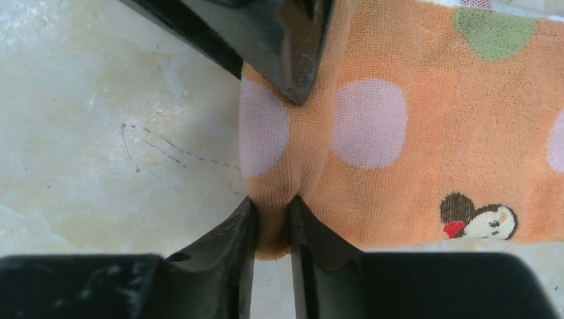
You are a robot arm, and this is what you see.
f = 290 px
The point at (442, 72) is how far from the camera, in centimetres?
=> 15
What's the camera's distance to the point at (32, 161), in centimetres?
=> 12
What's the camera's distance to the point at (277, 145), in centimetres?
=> 12
